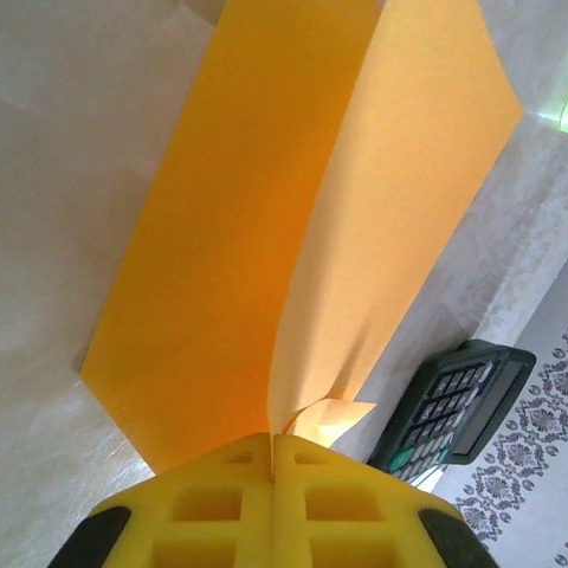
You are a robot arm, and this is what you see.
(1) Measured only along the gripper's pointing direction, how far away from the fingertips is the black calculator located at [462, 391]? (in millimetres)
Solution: About 194 mm.
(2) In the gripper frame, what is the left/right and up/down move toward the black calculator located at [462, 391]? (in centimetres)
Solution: Shift 13.4 cm right and 13.7 cm down.
